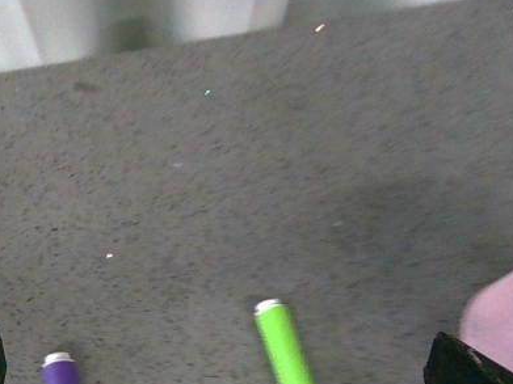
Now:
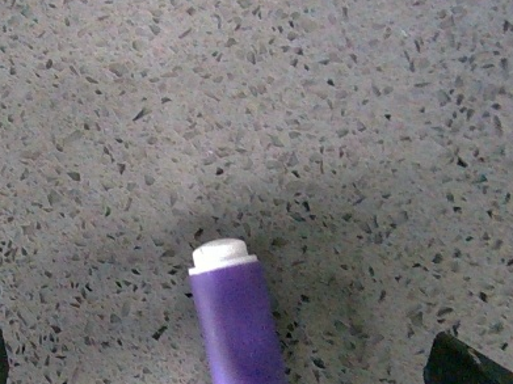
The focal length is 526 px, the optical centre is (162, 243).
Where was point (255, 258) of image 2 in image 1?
[72, 362]
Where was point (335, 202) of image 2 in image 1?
[114, 340]
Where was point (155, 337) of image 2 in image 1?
out of view
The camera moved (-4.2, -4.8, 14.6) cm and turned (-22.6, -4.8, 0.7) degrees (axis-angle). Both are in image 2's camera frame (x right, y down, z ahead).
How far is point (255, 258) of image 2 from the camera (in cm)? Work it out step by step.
Match in image 1: (72, 362)
Lens distortion: small
Corrected for the turn = (72, 362) rotated by (22.6, 4.8, -0.7) degrees = (118, 152)
Parallax in x = 118 - 255 = -137 px
Pixels from centre = 118 - 162 = -44 px
Depth = (focal length * move right - pixels from centre * move ahead) / parallax = (526 * (-4.2) - (-44) * 14.6) / (-137) = (-2209.2 - (-642.4)) / (-137) = -1566.8 / (-137) = 11.4 cm
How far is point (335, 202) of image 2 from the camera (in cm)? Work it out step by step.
Match in image 1: (114, 340)
Lens distortion: small
Corrected for the turn = (114, 340) rotated by (22.6, 4.8, -0.7) degrees = (159, 130)
Parallax in x = 159 - 335 = -176 px
Pixels from centre = 159 - 162 = -3 px
Depth = (focal length * move right - pixels from centre * move ahead) / parallax = (526 * (-4.2) - (-3) * 14.6) / (-176) = (-2209.2 - (-43.8)) / (-176) = -2165.4 / (-176) = 12.3 cm
